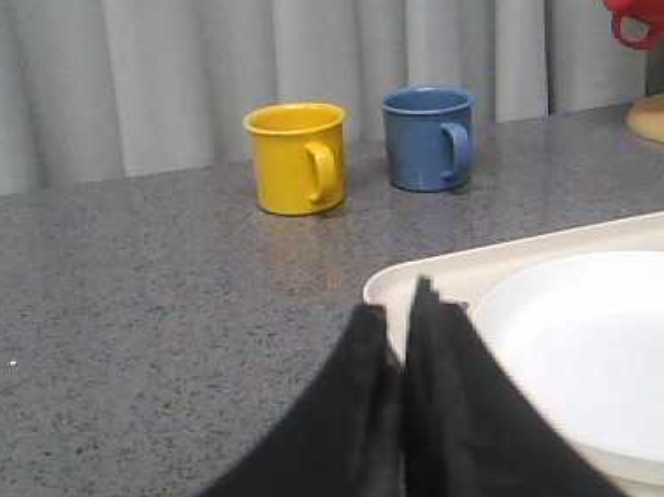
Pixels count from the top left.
measured depth of the spot at pixel x=346, y=225 ... 630 mm
the spot at pixel x=213, y=432 depth value ... 418 mm
measured depth of the spot at pixel x=318, y=494 ... 73 mm
